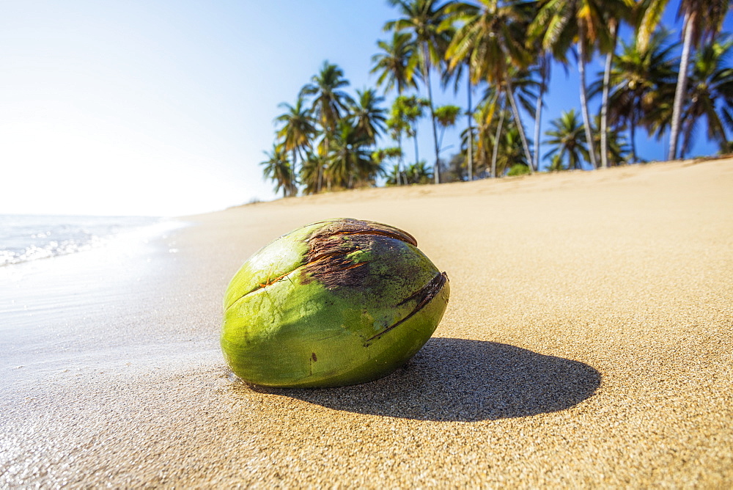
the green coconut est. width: 161mm
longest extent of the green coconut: 230mm
